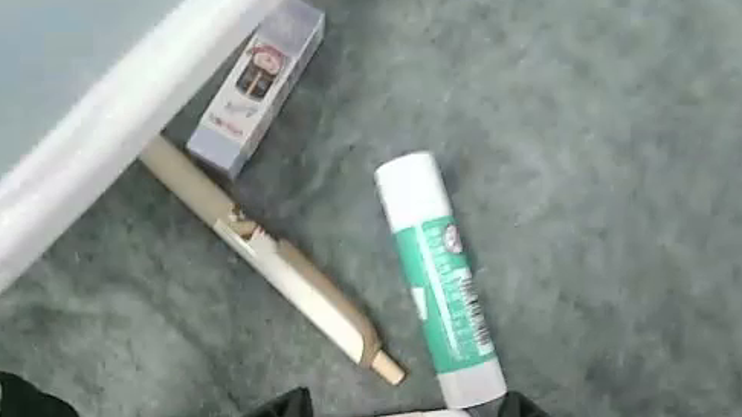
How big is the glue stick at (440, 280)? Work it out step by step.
Real size ≈ 8.2 cm
Edge pixels: (401, 158), (480, 404)
Apparent size = sqrt((480 - 401)^2 + (404 - 158)^2) = 258 px
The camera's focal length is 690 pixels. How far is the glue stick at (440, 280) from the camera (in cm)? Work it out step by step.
Distance from the camera = focal length * real size / apparent size = 690 * 8.2 / 258 = 21.9 cm
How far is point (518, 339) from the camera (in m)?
0.235
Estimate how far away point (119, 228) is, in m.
0.225
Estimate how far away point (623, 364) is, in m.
0.238
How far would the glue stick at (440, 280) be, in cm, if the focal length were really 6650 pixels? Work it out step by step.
Distance from the camera = focal length * real size / apparent size = 6650 * 8.2 / 258 = 211.4 cm
